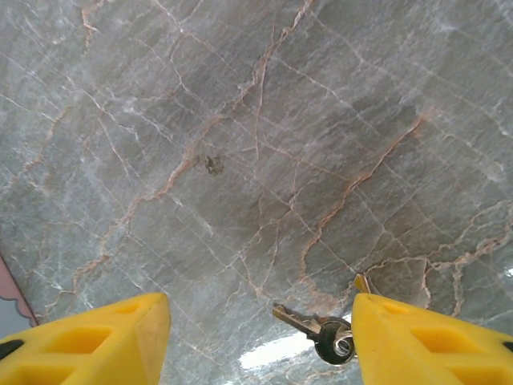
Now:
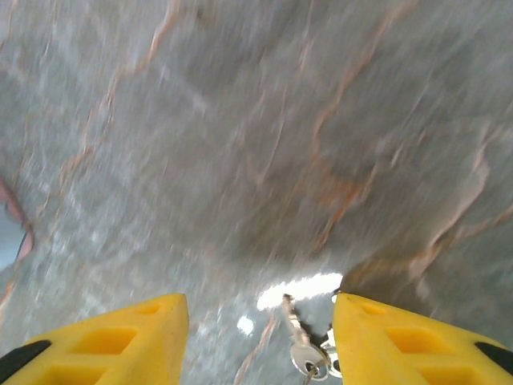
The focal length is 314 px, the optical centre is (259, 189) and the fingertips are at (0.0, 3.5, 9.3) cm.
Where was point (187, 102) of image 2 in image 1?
[198, 225]
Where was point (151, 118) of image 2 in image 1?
[166, 236]
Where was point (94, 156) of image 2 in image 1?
[110, 263]
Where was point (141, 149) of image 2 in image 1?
[154, 261]
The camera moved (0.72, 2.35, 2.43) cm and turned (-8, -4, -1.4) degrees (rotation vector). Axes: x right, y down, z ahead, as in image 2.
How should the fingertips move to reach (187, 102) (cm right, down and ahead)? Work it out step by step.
Match in image 1: (198, 225)
Lens distortion: small
Corrected for the turn = (198, 225) rotated by (8, 4, 1.4) degrees = (220, 180)
Disparity in y = 180 - 102 = 78 px
Pixels from centre = 180 - 189 = -9 px
Depth = (focal length * move down - pixels from centre * move ahead) / disparity = (314 * 2.35 - (-9) * 2.43) / 78 = (737.9 - (-21.87)) / 78 = 759.77 / 78 = 9.7 cm
Right of the camera = (x - centre x) * depth / focal length = (187 - 259) * 9.7 / 314 = -2.2 cm
Down from the camera = (y - centre y) * depth / focal length = (102 - 189) * 9.7 / 314 = -2.7 cm
Offset = (right, down, depth) - fingertips = (-2.2, -2.7, 9.7) - (0.0, 3.5, 9.3) = (-2.2, -6.2, 0.4) cm
Would the fingertips close on that exact spot? no
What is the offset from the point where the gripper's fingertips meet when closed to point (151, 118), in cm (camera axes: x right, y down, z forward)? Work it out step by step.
Match in image 1: (166, 236)
Lens distortion: small
Corrected for the turn = (166, 236) rotated by (8, 4, 1.4) degrees = (190, 189)
Disparity in y = 189 - 118 = 71 px
Pixels from centre = 189 - 189 = 0 px
Depth = (focal length * move down - pixels from centre * move ahead) / disparity = (314 * 2.35 - 0 * 2.43) / 71 = (737.9 - 0) / 71 = 737.9 / 71 = 10.4 cm
Right of the camera = (x - centre x) * depth / focal length = (151 - 259) * 10.4 / 314 = -3.6 cm
Down from the camera = (y - centre y) * depth / focal length = (118 - 189) * 10.4 / 314 = -2.4 cm
Offset = (right, down, depth) - fingertips = (-3.6, -2.4, 10.4) - (0.0, 3.5, 9.3) = (-3.6, -5.9, 1.1) cm
Would the fingertips close on that exact spot? no
